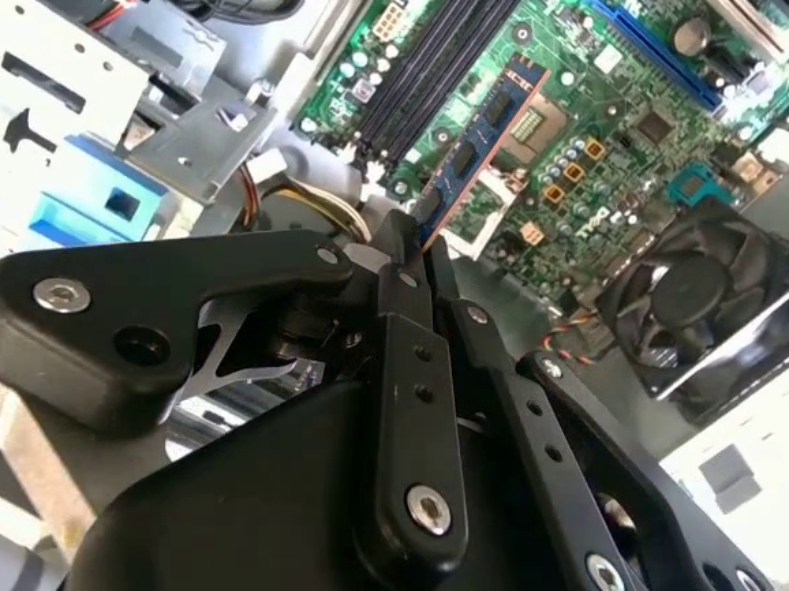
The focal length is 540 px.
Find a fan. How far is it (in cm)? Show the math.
Position in the image: (690, 306)
Opposite edges: (634, 367), (782, 247)
Size in the image = sqrt((782 - 634)^2 + (367 - 247)^2) = 191 px
Actual size: about 9.0 cm
Depth = focal length * actual size / size in the image = 540 * 9.0 / 191 = 25.4 cm
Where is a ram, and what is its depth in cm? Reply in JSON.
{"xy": [483, 143], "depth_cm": 14.0}
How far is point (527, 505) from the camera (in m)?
0.073
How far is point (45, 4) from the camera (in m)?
0.177
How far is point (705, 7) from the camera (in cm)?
30.6
